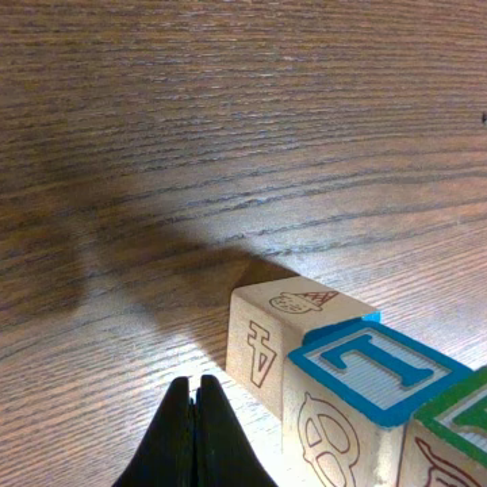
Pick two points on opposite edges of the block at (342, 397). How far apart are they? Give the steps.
Real size ≈ 2.8 cm
Opposite edges: (288, 361), (403, 437)
Size in the image = √((403 − 288)² + (437 − 361)²) = 138 px
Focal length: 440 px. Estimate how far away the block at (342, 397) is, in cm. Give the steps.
Distance = focal length × real size / size in the image = 440 × 2.8 / 138 = 8.9 cm
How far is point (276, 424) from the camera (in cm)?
15.8
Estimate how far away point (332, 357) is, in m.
0.102
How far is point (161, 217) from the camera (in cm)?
11.3
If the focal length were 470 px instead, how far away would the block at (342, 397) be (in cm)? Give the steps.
Distance = focal length × real size / size in the image = 470 × 2.8 / 138 = 9.5 cm
